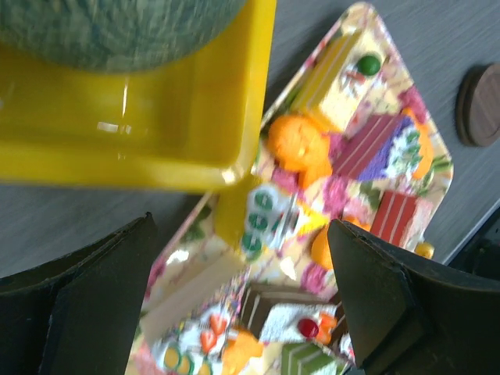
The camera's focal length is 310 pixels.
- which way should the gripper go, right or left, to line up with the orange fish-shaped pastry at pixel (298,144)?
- Right.
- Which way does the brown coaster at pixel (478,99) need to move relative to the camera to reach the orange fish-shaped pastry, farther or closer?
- Closer.
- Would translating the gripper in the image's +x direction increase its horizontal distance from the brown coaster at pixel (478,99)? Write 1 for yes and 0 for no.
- 0
